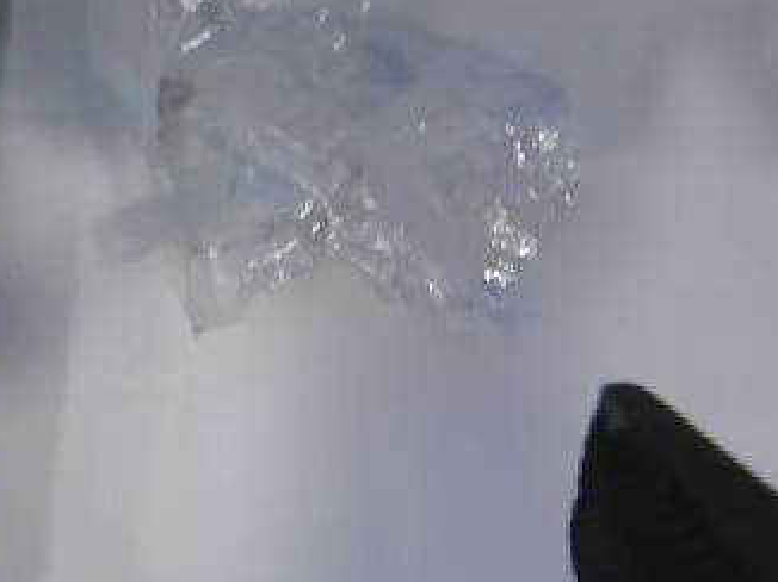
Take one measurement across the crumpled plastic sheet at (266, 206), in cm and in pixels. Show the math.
Real size ≈ 7.1 cm
Edge pixels: (188, 318), (399, 18)
Size in the image = sqrt((399 - 188)^2 + (318 - 18)^2) = 367 px
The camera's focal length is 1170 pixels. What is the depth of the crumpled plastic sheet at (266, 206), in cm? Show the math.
Depth = focal length * real size / size in the image = 1170 * 7.1 / 367 = 22.6 cm
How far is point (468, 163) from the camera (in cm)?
22.4
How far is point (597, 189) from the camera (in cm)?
22.4
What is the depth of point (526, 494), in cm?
23.1
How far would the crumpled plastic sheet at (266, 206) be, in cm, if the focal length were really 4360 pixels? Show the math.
Depth = focal length * real size / size in the image = 4360 * 7.1 / 367 = 84.3 cm
